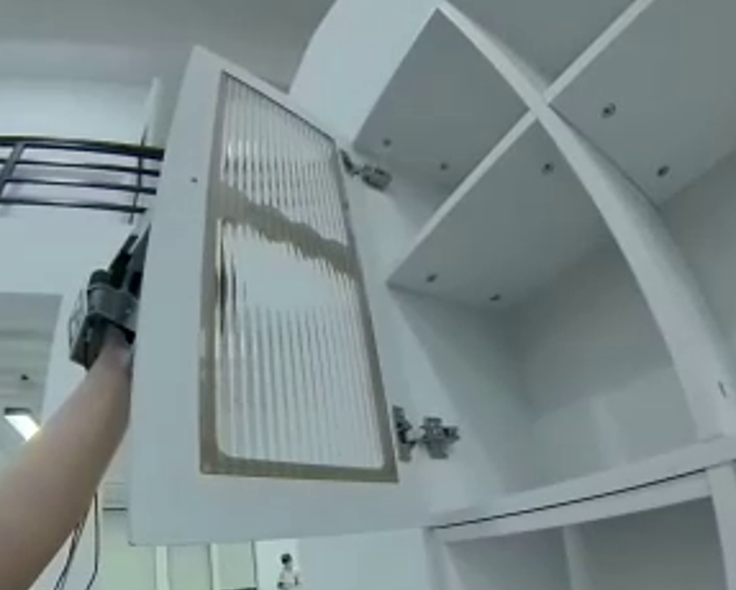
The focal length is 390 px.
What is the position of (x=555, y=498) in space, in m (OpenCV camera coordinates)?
(0.160, 0.155, 0.276)

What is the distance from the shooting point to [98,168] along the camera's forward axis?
221.8 cm

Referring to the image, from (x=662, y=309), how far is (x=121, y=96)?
4269 millimetres

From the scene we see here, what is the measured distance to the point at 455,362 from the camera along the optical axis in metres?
0.505

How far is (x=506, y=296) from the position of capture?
0.598m

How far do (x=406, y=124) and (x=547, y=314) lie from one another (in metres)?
0.402

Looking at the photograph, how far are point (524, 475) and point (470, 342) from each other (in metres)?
0.195

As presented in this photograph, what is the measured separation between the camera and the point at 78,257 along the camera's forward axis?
1580 mm

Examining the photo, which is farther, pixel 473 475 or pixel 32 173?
pixel 32 173

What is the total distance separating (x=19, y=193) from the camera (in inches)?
73.76

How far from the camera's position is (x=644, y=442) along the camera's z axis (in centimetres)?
41.1

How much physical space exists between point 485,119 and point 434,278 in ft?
1.196

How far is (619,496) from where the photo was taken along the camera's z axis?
0.237 m

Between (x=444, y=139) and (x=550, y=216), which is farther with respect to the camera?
(x=444, y=139)

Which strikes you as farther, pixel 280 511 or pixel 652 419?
pixel 652 419

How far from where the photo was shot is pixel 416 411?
1.395 ft

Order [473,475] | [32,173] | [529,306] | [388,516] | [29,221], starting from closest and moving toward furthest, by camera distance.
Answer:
[388,516] < [473,475] < [529,306] < [29,221] < [32,173]

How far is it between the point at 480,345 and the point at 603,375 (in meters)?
0.172

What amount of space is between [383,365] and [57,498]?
14.54 inches

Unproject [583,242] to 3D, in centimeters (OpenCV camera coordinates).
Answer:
(28.8, -8.2, 52.0)

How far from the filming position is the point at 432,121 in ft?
2.344

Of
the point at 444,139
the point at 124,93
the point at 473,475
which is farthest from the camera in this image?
the point at 124,93

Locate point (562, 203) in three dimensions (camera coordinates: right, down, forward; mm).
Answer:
(229, -116, 464)
